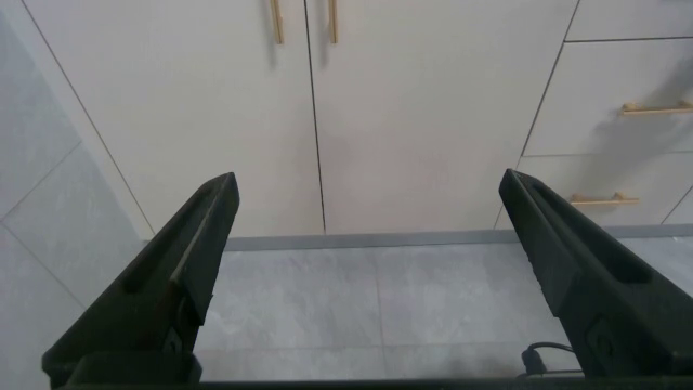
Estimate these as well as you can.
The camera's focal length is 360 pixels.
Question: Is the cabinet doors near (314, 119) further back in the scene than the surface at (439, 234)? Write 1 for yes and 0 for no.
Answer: 0

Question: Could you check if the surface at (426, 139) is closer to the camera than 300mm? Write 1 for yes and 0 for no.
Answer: 0

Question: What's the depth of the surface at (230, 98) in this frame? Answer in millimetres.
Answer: 586mm

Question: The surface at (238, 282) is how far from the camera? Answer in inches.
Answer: 35.6in

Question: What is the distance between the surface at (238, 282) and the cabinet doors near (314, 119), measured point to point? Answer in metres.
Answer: 0.504m

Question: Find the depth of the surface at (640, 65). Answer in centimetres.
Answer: 57.7cm

